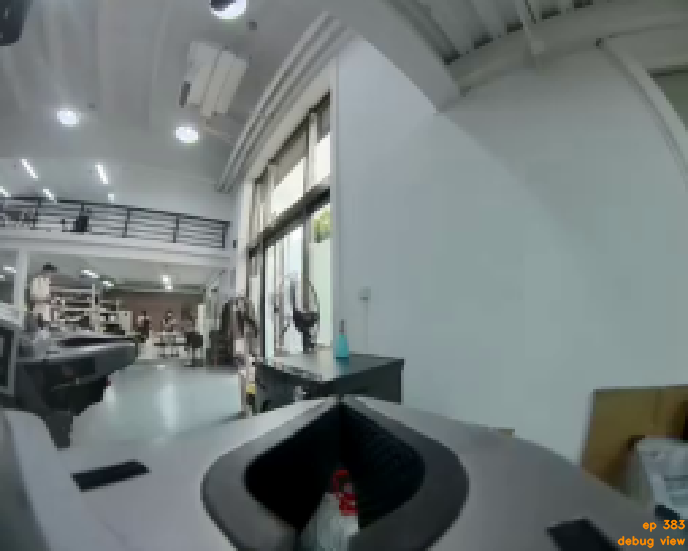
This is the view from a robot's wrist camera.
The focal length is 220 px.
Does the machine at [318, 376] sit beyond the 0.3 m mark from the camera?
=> Yes.
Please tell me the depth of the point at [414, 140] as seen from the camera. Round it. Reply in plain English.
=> Looks like 1.4 m.
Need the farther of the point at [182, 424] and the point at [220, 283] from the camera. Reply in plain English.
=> The point at [220, 283] is more distant.
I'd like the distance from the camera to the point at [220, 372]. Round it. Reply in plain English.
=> It's about 3.6 m away.
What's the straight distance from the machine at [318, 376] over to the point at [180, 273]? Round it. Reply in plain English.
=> About 6.1 m apart.
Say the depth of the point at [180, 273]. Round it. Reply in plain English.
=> 5.1 m.
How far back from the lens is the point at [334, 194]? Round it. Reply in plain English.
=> Roughly 2.0 m from the viewpoint.
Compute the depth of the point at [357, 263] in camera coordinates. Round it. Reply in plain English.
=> Approximately 1.7 m.
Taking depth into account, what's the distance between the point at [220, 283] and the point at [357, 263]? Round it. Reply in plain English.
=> 5.0 m
